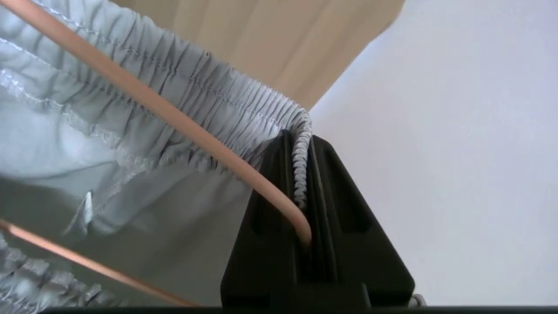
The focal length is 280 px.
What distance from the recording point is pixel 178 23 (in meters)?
0.69

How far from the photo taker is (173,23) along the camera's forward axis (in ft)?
2.22

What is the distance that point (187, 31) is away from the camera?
71.0cm
